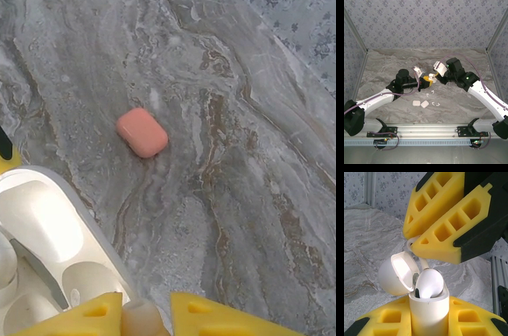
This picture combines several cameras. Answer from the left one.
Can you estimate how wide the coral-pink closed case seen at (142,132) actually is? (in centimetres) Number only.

6

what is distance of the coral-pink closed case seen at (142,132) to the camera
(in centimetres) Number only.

39

